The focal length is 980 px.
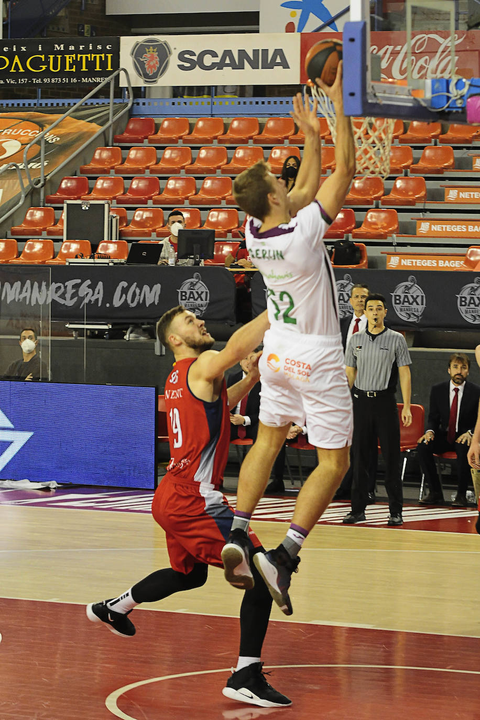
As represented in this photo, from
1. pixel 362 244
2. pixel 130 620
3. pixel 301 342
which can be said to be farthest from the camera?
pixel 362 244

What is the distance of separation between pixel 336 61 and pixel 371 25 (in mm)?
355

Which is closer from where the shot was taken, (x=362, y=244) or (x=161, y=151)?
(x=362, y=244)

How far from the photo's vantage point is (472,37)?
5.19 metres

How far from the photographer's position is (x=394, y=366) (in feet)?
30.1

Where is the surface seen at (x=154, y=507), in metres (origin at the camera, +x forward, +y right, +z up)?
(5.06, -0.44, -0.76)

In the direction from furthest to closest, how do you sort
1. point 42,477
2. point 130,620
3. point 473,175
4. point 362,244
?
1. point 473,175
2. point 362,244
3. point 42,477
4. point 130,620

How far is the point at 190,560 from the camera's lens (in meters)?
5.01

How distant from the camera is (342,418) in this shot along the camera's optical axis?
4.55 m

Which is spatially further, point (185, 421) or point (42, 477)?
point (42, 477)

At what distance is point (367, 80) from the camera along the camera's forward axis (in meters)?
4.35

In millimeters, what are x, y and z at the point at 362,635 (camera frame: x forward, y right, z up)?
(5742, 715, -1610)

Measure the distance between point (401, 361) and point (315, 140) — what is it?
503cm

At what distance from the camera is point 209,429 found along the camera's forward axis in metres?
4.91

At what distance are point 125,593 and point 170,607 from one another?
1323 mm

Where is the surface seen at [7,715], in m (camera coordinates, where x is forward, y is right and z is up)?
(4.41, -1.05, -1.60)

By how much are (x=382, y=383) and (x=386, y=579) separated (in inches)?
94.9

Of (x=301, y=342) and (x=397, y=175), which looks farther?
(x=397, y=175)

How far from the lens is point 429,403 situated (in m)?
10.5

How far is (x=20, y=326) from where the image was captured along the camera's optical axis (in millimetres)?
11094

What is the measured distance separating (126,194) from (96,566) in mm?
10279

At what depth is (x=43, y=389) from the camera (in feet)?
35.2

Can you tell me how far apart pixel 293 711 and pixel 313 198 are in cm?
239
